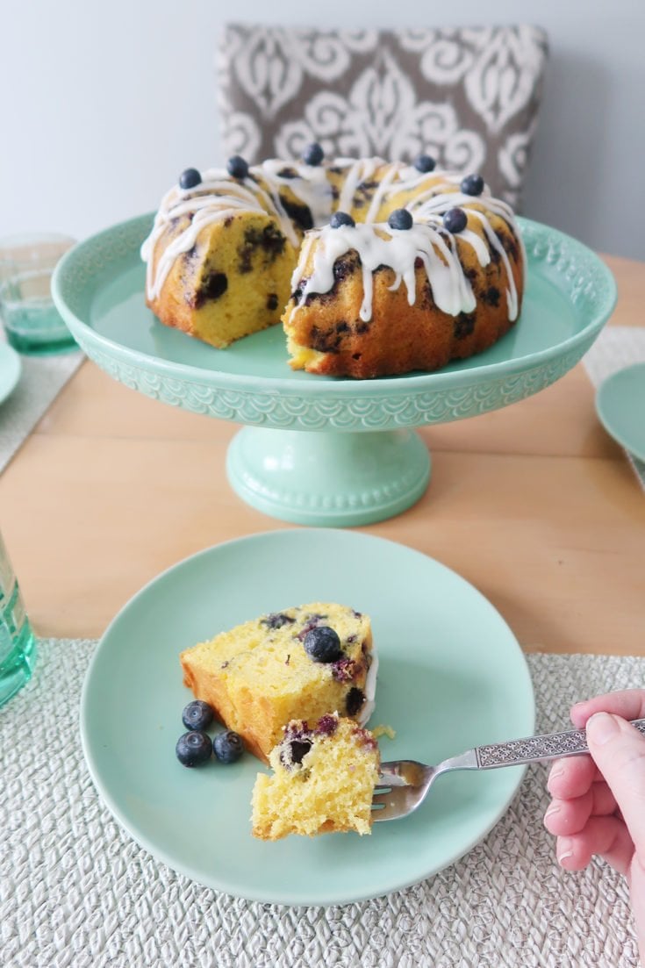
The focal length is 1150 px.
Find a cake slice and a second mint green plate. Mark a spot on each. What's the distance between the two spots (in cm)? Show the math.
Cake slice: at (285, 672), depth ≈ 52.5 cm
Second mint green plate: at (413, 695), depth ≈ 54.9 cm
Difference in the image plane ≈ 6.3 cm
Depth difference = 54.9 - 52.5 = 2.4 cm
Total distance = sqrt(difference in the image plane^2 + depth difference^2) = sqrt(6.3^2 + 2.4^2) = 6.7 cm
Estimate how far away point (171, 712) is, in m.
0.539
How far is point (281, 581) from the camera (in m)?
0.610
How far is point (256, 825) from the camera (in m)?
0.485
